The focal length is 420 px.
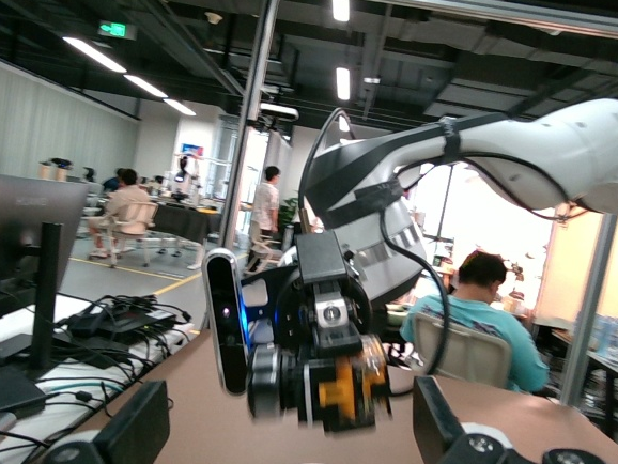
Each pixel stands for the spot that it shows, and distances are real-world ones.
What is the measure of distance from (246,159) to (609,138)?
107.3 centimetres

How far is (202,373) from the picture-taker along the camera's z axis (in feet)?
3.55

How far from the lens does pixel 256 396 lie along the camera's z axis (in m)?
0.28

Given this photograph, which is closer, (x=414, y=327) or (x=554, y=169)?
(x=554, y=169)

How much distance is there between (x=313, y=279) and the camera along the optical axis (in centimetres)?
30.5

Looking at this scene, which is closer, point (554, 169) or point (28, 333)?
point (554, 169)

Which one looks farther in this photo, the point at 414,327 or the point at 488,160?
the point at 414,327

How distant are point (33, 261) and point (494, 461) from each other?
3.808ft

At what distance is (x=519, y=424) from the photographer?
1.06m

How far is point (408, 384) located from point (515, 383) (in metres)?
0.59

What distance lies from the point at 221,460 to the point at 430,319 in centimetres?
117.0

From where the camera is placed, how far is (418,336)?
176.9cm

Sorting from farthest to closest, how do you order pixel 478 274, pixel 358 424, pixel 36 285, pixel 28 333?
pixel 478 274, pixel 28 333, pixel 36 285, pixel 358 424

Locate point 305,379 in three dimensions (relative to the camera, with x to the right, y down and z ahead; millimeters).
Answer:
(-2, 96, 272)

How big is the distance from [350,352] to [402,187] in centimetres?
26.4

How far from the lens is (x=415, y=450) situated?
0.86 metres

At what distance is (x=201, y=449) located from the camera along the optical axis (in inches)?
29.83

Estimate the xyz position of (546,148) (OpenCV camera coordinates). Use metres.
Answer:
(0.269, -0.095, 0.458)

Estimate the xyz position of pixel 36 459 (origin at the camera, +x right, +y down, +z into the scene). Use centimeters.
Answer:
(-43.7, 36.5, 67.4)

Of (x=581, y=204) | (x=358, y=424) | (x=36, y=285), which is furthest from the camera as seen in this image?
(x=36, y=285)

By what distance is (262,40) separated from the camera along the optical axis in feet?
4.39

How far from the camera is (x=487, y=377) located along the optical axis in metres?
1.53

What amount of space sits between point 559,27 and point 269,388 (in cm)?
161.2
